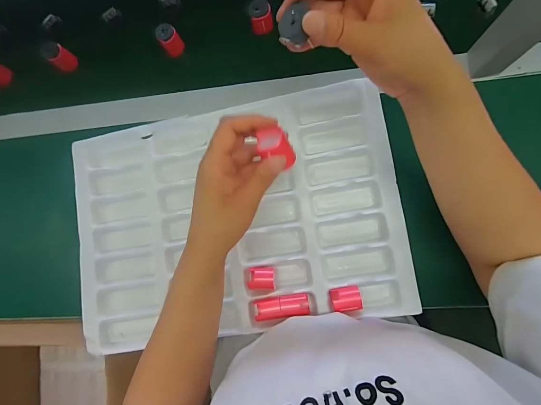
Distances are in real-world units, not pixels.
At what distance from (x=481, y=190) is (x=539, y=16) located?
0.176 meters

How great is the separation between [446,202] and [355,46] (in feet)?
0.682

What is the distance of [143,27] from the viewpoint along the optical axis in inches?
22.10

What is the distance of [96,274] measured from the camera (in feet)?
1.421

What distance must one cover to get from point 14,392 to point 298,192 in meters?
0.595

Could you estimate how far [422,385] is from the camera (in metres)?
0.220

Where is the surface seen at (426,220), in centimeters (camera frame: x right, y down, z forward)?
(19.5, 2.3, 38.0)

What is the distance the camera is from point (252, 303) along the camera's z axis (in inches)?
16.12

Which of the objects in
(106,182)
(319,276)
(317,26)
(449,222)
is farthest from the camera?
(106,182)

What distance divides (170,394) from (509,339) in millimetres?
336

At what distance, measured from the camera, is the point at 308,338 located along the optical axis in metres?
0.291

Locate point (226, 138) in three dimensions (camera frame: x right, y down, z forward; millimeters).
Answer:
(-39, -57, 268)

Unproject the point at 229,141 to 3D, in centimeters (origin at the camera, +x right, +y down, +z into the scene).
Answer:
(-3.7, -5.5, 27.1)

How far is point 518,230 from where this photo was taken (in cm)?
31.4

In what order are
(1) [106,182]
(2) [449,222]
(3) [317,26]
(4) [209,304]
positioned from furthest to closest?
(1) [106,182], (2) [449,222], (4) [209,304], (3) [317,26]

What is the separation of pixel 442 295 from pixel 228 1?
0.638m

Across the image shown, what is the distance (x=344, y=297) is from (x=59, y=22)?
25.16 inches

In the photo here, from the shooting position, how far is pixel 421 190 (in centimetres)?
37.7

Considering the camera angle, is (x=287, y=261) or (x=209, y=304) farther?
(x=287, y=261)

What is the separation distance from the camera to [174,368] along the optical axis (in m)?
0.312

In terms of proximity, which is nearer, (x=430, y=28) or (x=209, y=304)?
(x=430, y=28)

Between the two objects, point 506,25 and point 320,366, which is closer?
point 320,366

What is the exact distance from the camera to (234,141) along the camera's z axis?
274 mm
